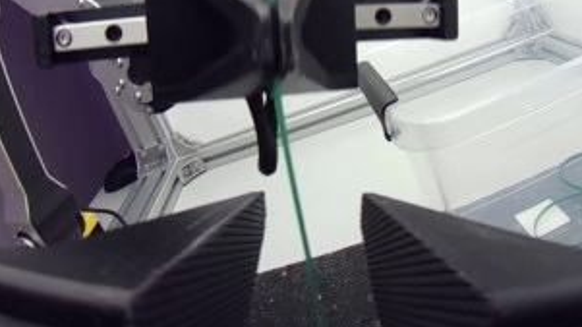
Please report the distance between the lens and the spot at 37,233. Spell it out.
thirty-eight centimetres

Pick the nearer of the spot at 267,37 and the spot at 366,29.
the spot at 267,37

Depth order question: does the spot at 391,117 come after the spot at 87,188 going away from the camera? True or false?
false

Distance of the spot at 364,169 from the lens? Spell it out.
fifty-nine centimetres

